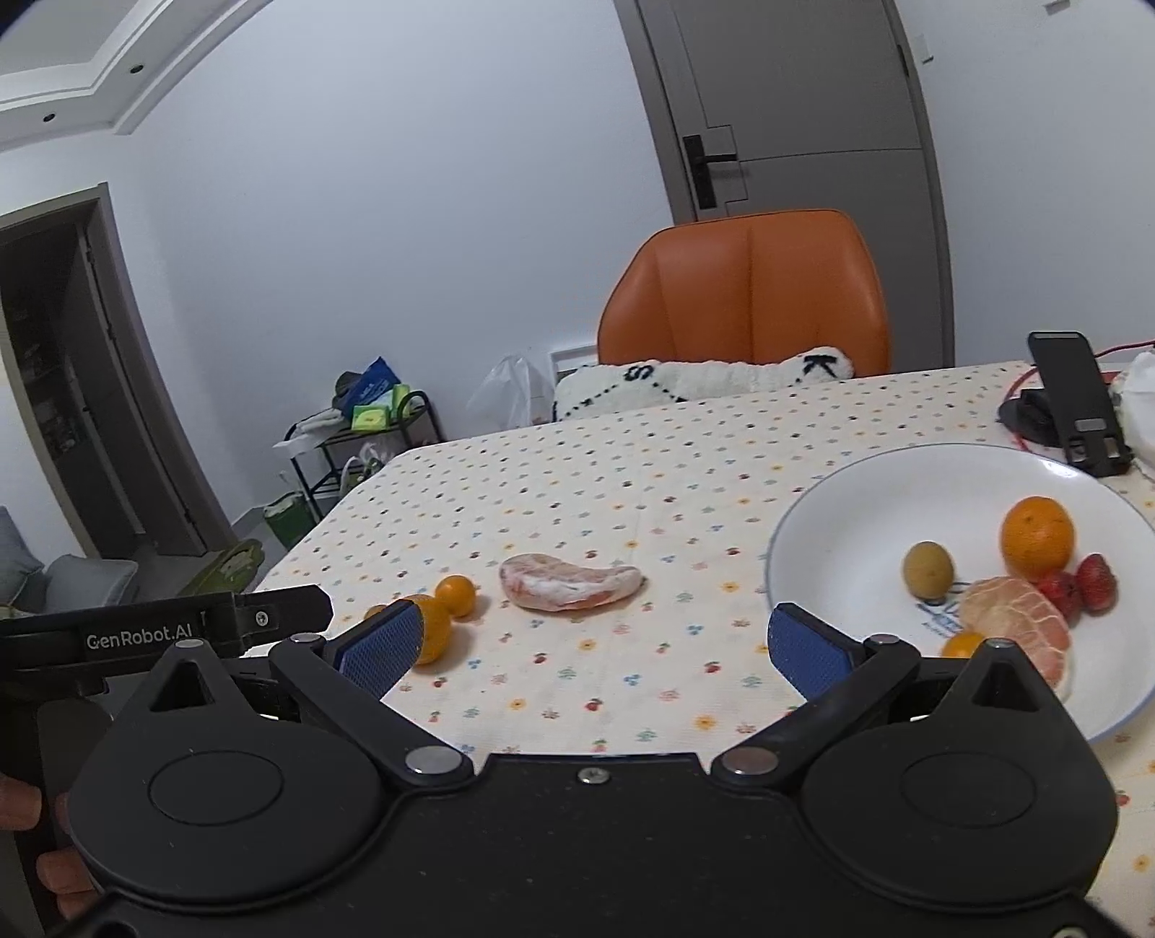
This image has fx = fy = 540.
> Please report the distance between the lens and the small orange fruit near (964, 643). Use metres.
0.169 metres
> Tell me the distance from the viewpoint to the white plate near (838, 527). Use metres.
0.260 metres
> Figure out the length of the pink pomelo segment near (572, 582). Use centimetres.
7.9 centimetres
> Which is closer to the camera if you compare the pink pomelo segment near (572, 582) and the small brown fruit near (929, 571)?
the small brown fruit
